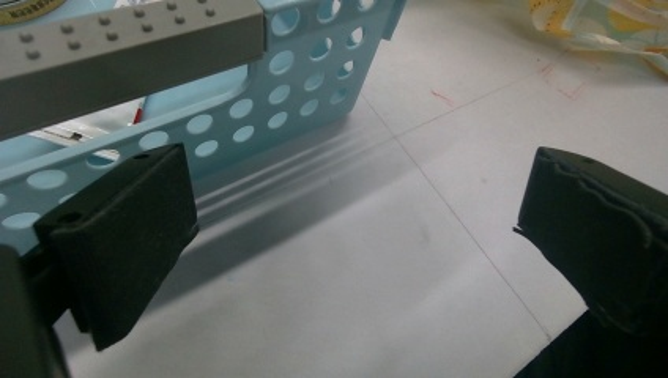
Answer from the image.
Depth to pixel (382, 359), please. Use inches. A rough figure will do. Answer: 5 inches
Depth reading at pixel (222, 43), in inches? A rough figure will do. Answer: 3 inches
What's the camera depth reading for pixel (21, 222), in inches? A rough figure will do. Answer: 4 inches
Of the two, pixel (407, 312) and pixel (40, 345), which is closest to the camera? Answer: Pixel (40, 345)
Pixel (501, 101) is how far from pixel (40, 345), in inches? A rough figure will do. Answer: 8 inches
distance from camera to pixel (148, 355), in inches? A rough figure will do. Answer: 5 inches
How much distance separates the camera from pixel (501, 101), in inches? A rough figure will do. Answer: 8 inches
